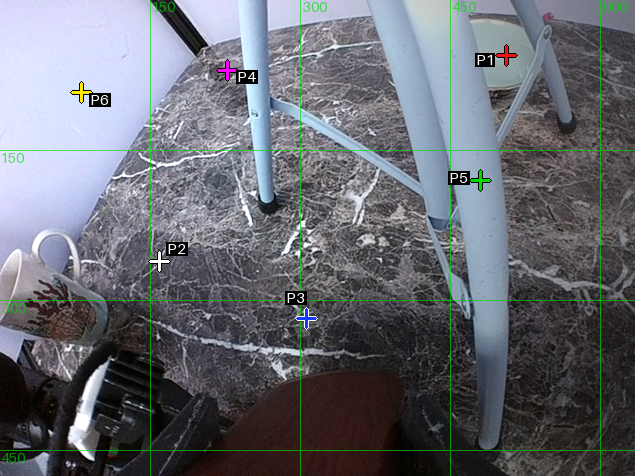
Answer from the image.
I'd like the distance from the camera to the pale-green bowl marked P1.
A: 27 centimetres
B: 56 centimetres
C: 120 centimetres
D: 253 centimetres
A: 27 centimetres

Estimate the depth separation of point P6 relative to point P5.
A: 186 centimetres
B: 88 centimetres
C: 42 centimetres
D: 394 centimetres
C: 42 centimetres

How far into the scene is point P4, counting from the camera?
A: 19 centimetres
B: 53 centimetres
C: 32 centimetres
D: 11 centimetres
B: 53 centimetres

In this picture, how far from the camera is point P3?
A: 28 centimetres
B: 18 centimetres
A: 28 centimetres

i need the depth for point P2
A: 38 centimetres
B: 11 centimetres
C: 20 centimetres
A: 38 centimetres

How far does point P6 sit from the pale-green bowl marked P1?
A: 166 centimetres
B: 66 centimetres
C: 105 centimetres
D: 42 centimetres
B: 66 centimetres

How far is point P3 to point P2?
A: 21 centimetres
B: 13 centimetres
A: 21 centimetres

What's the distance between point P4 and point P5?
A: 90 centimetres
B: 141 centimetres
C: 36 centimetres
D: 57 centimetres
D: 57 centimetres

